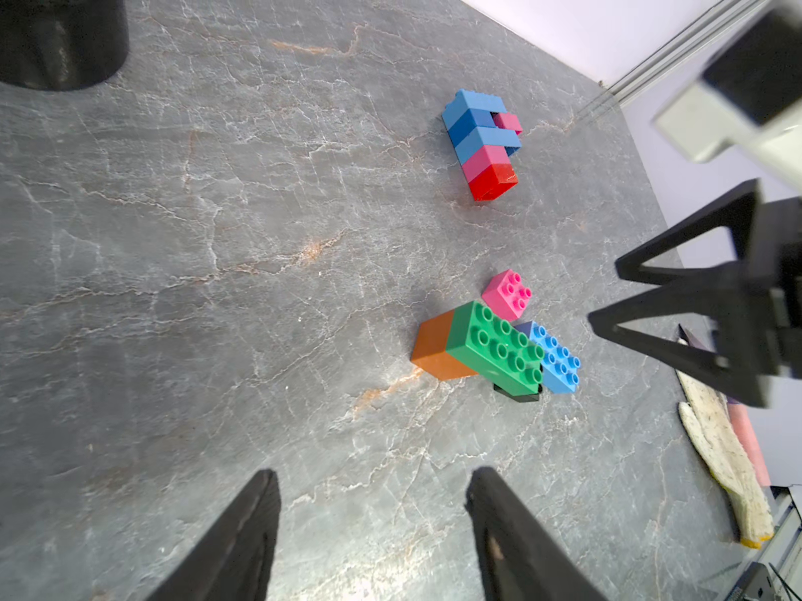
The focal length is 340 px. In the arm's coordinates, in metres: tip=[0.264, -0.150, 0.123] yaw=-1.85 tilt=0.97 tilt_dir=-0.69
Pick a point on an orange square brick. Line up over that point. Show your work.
Orange square brick: pixel (430, 355)
Going straight down, the gripper lands at: (268, 468)
Offset right in the picture: about 0.097 m
Offset up in the picture: about 0.064 m
Picture right, in the arm's axes = (cos(yaw), sin(yaw)) = (cos(-1.85), sin(-1.85)) = (-0.276, -0.961)
Picture up, in the arm's axes = (-sin(yaw), cos(yaw)) = (0.961, -0.276)
Move = offset right * picture right + offset up * picture up = 0.097 * (-0.276, -0.961) + 0.064 * (0.961, -0.276) = (0.035, -0.111) m
Goal = tip + move = (0.264, -0.150) + (0.035, -0.111) = (0.299, -0.261) m
Length of the move = sqrt(0.035^2 + (-0.111)^2) = 0.116 m
Lined up before moving (within 0.02 m)? 0.116 >= 0.02, so no
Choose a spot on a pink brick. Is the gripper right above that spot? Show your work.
Pink brick: pixel (507, 295)
Going straight down, the gripper lands at: (268, 468)
Offset right in the picture: about 0.185 m
Offset up in the picture: about 0.123 m
Picture right, in the arm's axes = (cos(yaw), sin(yaw)) = (cos(-1.85), sin(-1.85)) = (-0.276, -0.961)
Picture up, in the arm's axes = (-sin(yaw), cos(yaw)) = (0.961, -0.276)
Move = offset right * picture right + offset up * picture up = 0.185 * (-0.276, -0.961) + 0.123 * (0.961, -0.276) = (0.067, -0.212) m
Goal = tip + move = (0.264, -0.150) + (0.067, -0.212) = (0.331, -0.362) m
Length of the move = sqrt(0.067^2 + (-0.212)^2) = 0.222 m
Lined up (within 0.02 m)? 0.222 >= 0.02, so no
